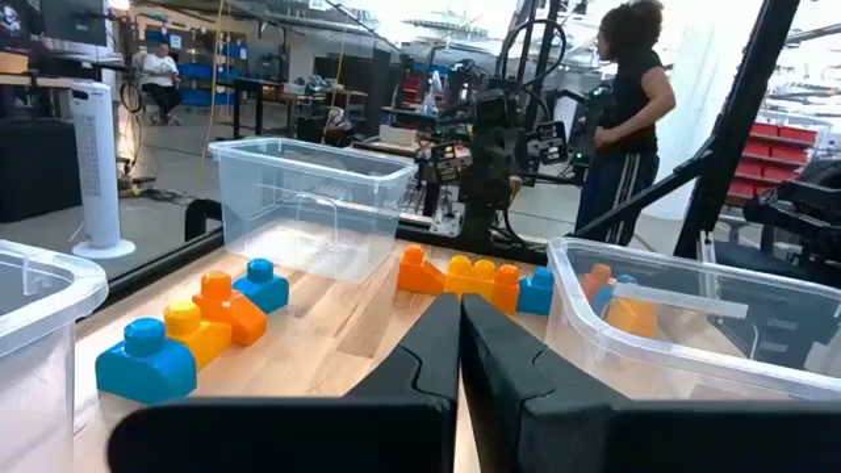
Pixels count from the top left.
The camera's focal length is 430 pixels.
- Bucketing x into two bins where bin 0 is the right half, which does the blue block located at column 147, row 372 fall in, column 0 or column 1?
- column 1
- Gripper's trailing side when heading for the orange block located at column 226, row 306, camera view: left or right?
- right
